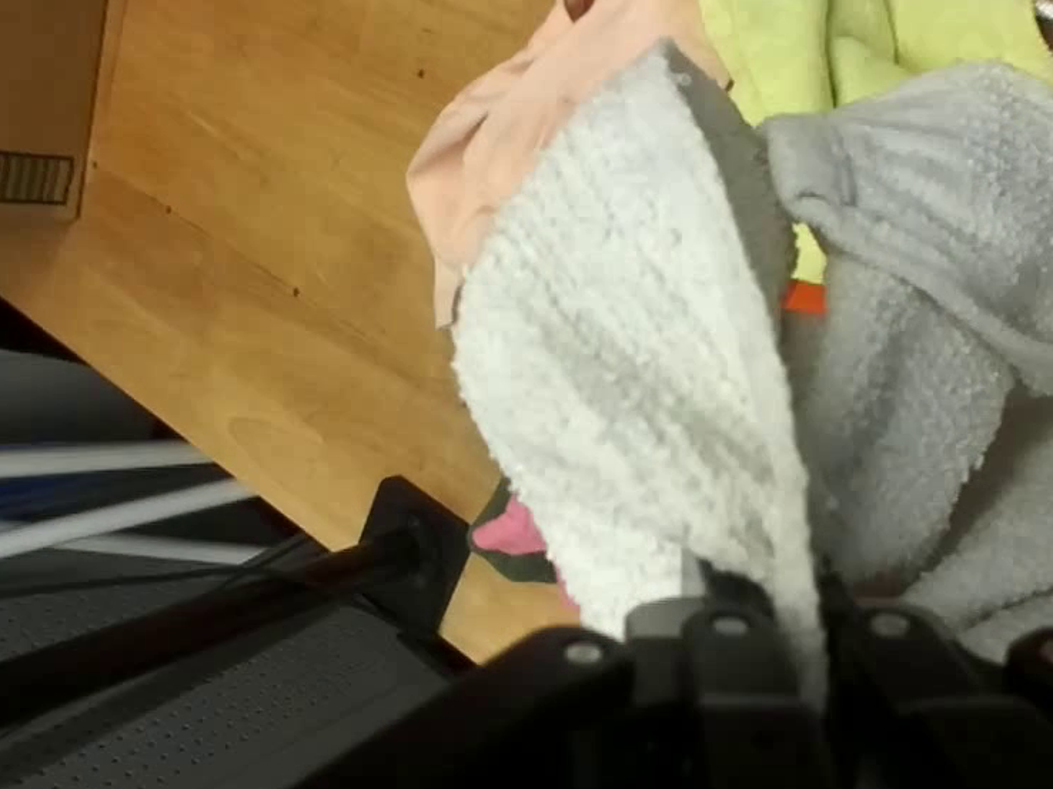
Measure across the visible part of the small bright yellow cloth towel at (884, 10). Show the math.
Real span ≈ 13.4 cm
Endpoints: (705, 23), (1033, 0)
Span in the image = sqrt((1033 - 705)^2 + (23 - 0)^2) = 329 px
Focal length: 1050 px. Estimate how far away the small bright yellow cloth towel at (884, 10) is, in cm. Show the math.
Distance = focal length * real span / span in the image = 1050 * 13.4 / 329 = 42.8 cm
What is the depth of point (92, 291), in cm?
81.3
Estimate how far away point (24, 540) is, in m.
1.261
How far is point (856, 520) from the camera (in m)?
0.164
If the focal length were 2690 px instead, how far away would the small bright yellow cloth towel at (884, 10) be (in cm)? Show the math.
Distance = focal length * real span / span in the image = 2690 * 13.4 / 329 = 109.6 cm
